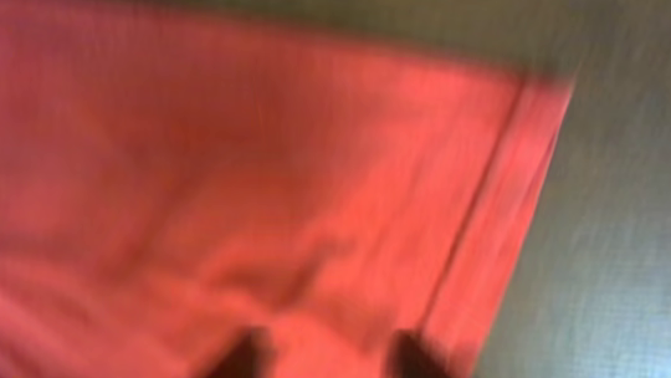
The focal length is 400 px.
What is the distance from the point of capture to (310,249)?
0.533 ft

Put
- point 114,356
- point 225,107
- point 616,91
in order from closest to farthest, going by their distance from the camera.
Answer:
point 616,91 → point 225,107 → point 114,356

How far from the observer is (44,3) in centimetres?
18.4

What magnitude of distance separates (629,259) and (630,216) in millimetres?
14

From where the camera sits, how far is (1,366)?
0.217 metres

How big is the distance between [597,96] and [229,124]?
0.133 m

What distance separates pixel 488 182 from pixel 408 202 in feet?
0.095

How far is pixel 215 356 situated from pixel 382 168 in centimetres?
11.4

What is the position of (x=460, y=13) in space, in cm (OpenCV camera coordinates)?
(4.3, -6.0, 13.9)

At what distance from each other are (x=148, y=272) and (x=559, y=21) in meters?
0.192

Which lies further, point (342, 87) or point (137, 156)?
point (137, 156)

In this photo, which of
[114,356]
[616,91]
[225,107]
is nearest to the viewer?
[616,91]

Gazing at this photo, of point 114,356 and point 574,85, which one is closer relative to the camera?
point 574,85

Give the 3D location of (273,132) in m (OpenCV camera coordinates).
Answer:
(-0.025, -0.023, 0.162)

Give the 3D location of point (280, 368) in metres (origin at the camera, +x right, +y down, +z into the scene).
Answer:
(-0.024, 0.077, 0.171)

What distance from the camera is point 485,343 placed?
14.9 cm

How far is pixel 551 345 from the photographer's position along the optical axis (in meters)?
0.143

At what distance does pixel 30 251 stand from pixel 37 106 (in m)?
0.075

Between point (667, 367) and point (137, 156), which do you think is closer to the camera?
point (667, 367)

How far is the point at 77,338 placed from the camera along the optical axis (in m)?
0.201

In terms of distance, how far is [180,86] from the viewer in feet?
0.559

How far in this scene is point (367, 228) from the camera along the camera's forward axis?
15.6 cm

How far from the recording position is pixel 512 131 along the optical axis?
139 millimetres
